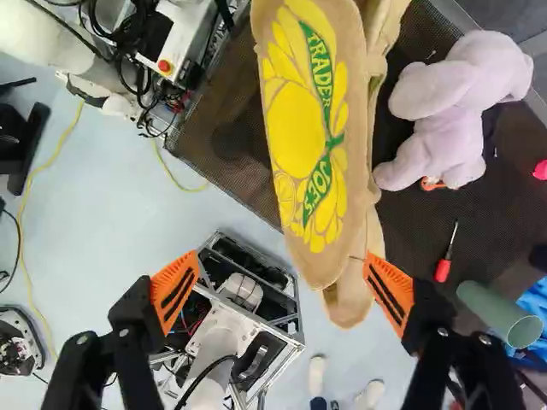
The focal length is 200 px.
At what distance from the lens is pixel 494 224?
21.42 inches

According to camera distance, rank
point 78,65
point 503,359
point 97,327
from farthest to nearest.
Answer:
point 97,327
point 78,65
point 503,359

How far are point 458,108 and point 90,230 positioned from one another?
1.776m

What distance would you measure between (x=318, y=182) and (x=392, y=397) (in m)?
2.006

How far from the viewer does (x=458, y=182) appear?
39.2 centimetres

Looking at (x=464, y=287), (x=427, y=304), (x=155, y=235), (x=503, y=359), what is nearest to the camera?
(x=503, y=359)

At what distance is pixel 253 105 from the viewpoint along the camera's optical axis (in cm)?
48.7

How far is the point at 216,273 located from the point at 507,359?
35.41 inches

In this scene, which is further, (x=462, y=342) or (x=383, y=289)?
(x=383, y=289)

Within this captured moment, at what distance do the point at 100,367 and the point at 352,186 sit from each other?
262 mm

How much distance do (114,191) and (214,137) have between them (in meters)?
1.072

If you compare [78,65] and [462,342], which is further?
[78,65]

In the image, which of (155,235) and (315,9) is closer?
(315,9)

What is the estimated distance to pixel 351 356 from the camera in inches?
56.58

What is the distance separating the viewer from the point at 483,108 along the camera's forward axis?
33.7 centimetres

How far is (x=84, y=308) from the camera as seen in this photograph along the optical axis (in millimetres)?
1396

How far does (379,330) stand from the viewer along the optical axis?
1.377 metres

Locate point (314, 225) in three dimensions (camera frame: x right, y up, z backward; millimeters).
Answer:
(58, -20, -349)

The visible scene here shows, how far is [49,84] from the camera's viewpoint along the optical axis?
1.063 meters

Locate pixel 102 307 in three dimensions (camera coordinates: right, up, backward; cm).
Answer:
(-121.8, -64.0, -138.8)

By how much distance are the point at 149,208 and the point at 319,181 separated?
121.8 centimetres

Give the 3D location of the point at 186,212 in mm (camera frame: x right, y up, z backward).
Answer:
(-559, 8, -1220)

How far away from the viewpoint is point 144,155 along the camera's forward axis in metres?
1.147
